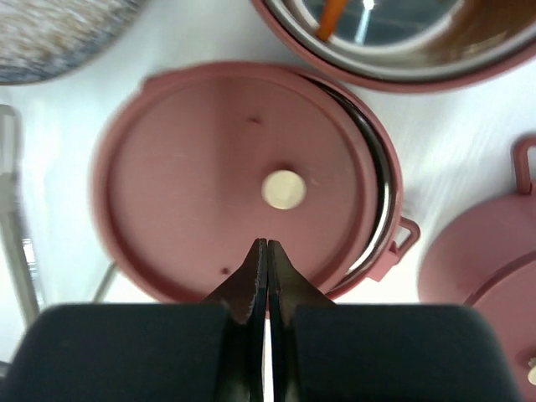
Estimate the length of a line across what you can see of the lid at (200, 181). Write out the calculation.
Real size ≈ 13.8 cm
Edge pixels: (93, 189), (373, 170)
Size in the image = √((373 − 93)² + (189 − 170)²) = 281 px
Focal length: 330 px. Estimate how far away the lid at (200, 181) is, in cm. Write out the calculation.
Depth = focal length × real size ÷ size in the image = 330 × 13.8 ÷ 281 = 16.2 cm
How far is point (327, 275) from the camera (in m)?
0.191
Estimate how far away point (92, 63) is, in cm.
22.2
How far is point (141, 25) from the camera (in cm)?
20.9
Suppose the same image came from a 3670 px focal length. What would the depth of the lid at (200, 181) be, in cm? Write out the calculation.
Depth = focal length × real size ÷ size in the image = 3670 × 13.8 ÷ 281 = 180.2 cm
